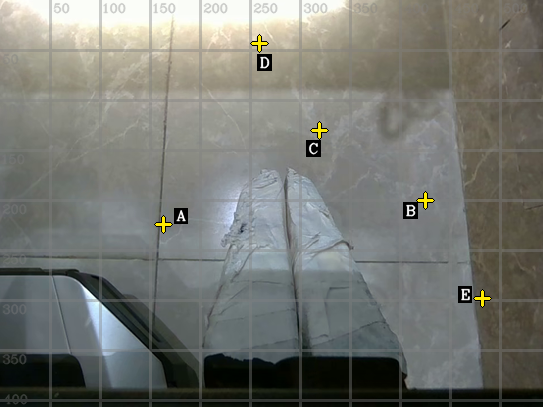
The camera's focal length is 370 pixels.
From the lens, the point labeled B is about 68 centimetres away.
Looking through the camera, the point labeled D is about 72 centimetres away.
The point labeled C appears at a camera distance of 69 centimetres.
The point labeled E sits 63 centimetres from the camera.
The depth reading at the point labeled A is 65 centimetres.
